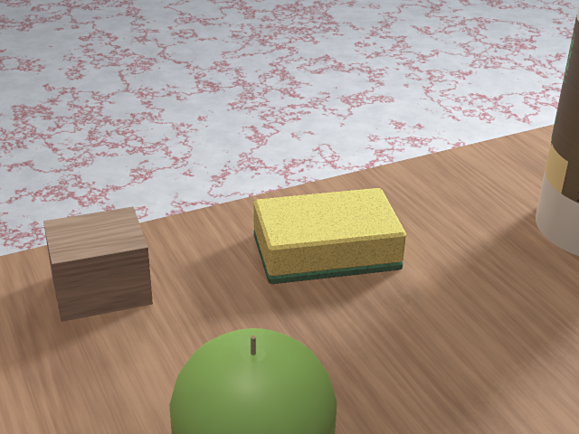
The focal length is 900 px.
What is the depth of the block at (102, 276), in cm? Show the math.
Physical size ≈ 6.3 cm
Opposite edges: (92, 213), (108, 312)
Apparent size = √((108 - 92)² + (312 - 213)²) = 100 px
Depth = focal length × physical size / apparent size = 900 × 6.3 / 100 = 56.7 cm
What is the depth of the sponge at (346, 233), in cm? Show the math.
Physical size ≈ 9.9 cm
Opposite edges: (256, 242), (402, 228)
Apparent size = √((402 - 256)² + (242 - 228)²) = 147 px
Depth = focal length × physical size / apparent size = 900 × 9.9 / 147 = 60.6 cm
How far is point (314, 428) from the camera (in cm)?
41.4
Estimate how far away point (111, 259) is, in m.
0.541
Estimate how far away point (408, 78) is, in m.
2.683
